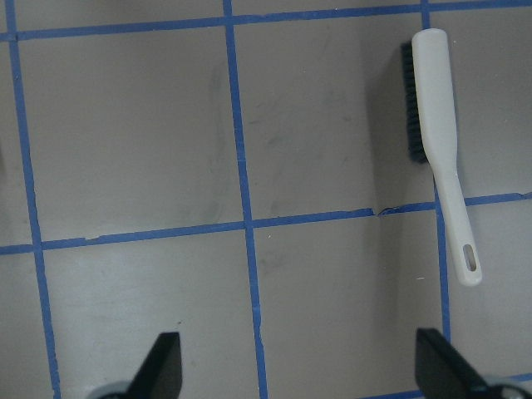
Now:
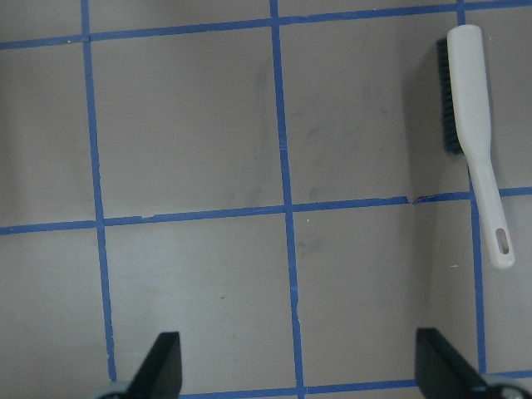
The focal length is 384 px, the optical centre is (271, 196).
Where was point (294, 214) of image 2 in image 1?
[255, 230]
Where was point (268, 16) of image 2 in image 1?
[222, 14]
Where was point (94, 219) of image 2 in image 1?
[30, 242]
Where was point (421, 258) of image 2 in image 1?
[388, 272]
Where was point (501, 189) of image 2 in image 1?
[467, 199]
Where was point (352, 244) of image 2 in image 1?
[316, 260]
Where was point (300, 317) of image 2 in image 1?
[263, 339]
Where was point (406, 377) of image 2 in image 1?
[375, 393]
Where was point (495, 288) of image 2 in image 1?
[461, 299]
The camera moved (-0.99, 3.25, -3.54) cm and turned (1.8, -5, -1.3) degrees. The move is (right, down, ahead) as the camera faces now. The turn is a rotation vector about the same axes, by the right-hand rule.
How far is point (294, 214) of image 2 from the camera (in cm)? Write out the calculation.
In image 1: (255, 230)
Lens distortion: small
With the camera's turn undone = (255, 230) rotated by (-1.8, 5, 1.3) degrees = (288, 242)
Disparity in y = 242 - 214 = 28 px
Pixels from centre = 242 - 196 = 46 px
Depth = (focal length × move down - pixels from centre × move ahead) / disparity = (384 × 3.25 - 46 × (-3.54)) / 28 = (1248 - (-162.84)) / 28 = 1410.84 / 28 = 50.4 cm
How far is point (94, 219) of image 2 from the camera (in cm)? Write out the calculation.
In image 1: (30, 242)
Lens distortion: small
With the camera's turn undone = (30, 242) rotated by (-1.8, 5, 1.3) degrees = (73, 247)
Disparity in y = 247 - 219 = 28 px
Pixels from centre = 247 - 196 = 51 px
Depth = (focal length × move down - pixels from centre × move ahead) / disparity = (384 × 3.25 - 51 × (-3.54)) / 28 = (1248 - (-180.54)) / 28 = 1428.54 / 28 = 51.0 cm
